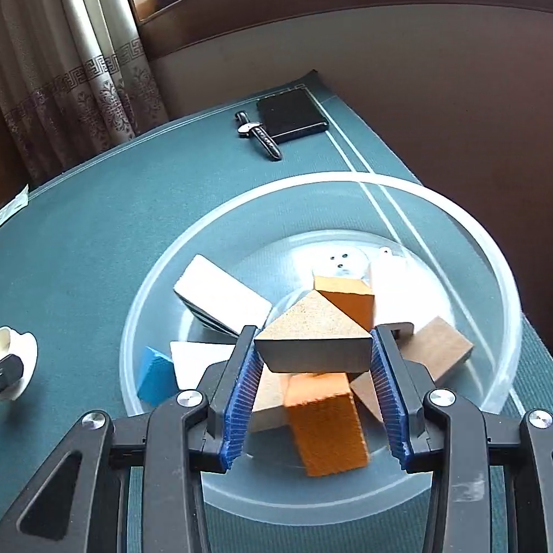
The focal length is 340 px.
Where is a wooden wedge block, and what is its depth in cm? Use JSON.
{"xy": [312, 336], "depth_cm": 10.5}
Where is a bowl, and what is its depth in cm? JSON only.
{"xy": [288, 230], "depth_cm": 25.8}
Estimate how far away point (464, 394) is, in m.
0.147
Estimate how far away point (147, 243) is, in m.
0.293
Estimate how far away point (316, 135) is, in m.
0.379
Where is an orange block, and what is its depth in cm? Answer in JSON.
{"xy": [318, 403], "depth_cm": 13.2}
